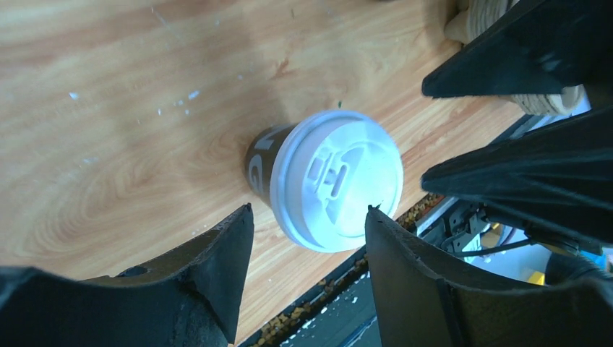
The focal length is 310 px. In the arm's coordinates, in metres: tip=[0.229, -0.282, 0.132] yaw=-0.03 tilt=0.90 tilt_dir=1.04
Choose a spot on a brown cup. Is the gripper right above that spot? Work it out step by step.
Brown cup: pixel (262, 150)
Where the gripper would land: (288, 204)
Error right in the picture ~ 0.011 m, ignoring height (the point only appears left of the landing spot because of the viewpoint)
Error up in the picture ~ 0.026 m
Picture right, in the arm's axes = (cos(yaw), sin(yaw)) = (cos(-0.03), sin(-0.03)) = (1.000, -0.030)
Picture up, in the arm's axes = (-sin(yaw), cos(yaw)) = (0.030, 1.000)
Move = error right * picture right + error up * picture up = 0.011 * (1.000, -0.030) + 0.026 * (0.030, 1.000) = (0.012, 0.026) m
Target = tip + move = (0.229, -0.282) + (0.012, 0.026) = (0.241, -0.256) m
Length of the move = sqrt(0.012**2 + 0.026**2) = 0.029 m
Lined up (within 0.02 m)? 0.029 >= 0.02, so no
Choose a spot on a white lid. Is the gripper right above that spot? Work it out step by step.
White lid: pixel (337, 168)
Where the gripper would land: (288, 204)
Error right in the picture ~ 0.026 m
Error up in the picture ~ 0.019 m
Picture right, in the arm's axes = (cos(yaw), sin(yaw)) = (cos(-0.03), sin(-0.03)) = (1.000, -0.030)
Picture up, in the arm's axes = (-sin(yaw), cos(yaw)) = (0.030, 1.000)
Move = error right * picture right + error up * picture up = 0.026 * (1.000, -0.030) + 0.019 * (0.030, 1.000) = (0.027, 0.018) m
Target = tip + move = (0.229, -0.282) + (0.027, 0.018) = (0.256, -0.264) m
Length of the move = sqrt(0.027**2 + 0.018**2) = 0.032 m
Lined up (within 0.02 m)? 0.032 >= 0.02, so no
